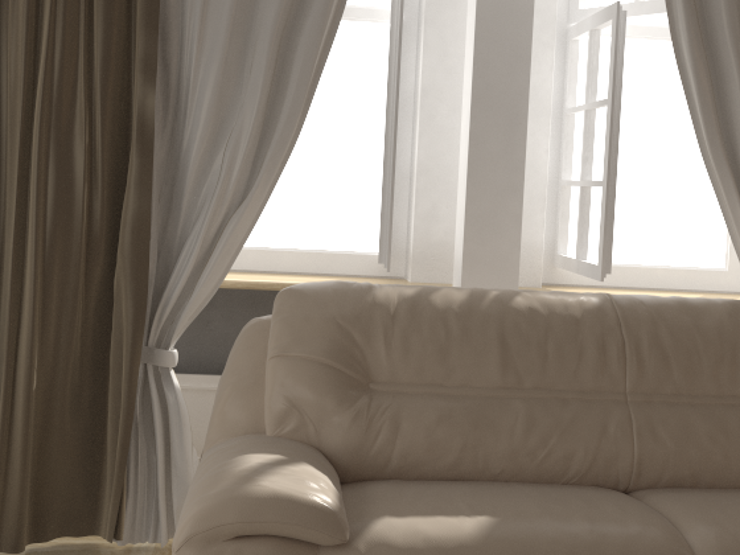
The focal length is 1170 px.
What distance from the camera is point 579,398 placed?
2910mm

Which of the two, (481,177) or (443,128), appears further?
(443,128)

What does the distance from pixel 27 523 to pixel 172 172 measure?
1.15m

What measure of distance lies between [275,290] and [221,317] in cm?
34

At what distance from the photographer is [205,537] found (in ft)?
7.47

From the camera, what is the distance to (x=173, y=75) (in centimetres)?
358

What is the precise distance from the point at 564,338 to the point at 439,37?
1729 millimetres

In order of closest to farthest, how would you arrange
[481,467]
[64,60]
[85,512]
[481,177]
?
[481,467] → [64,60] → [85,512] → [481,177]

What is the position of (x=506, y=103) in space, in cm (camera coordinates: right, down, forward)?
(47, -59, 398)

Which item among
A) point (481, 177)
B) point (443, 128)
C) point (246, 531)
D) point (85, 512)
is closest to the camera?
point (246, 531)

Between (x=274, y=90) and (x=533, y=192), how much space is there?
1.21 meters

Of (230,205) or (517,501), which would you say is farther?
(230,205)

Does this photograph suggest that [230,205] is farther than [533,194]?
No

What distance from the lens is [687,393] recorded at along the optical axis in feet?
9.65

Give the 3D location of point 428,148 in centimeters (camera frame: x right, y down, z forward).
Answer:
(22, -48, 434)

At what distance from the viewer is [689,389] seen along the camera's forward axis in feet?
9.65

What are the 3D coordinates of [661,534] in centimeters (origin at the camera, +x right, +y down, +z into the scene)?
(60, 53, 244)

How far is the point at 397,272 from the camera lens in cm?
449

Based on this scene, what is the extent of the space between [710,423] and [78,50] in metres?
2.08

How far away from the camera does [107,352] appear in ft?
12.0

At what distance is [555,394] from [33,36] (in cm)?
185

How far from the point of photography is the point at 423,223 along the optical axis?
4.37 meters

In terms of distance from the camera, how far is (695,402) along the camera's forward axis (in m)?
2.93
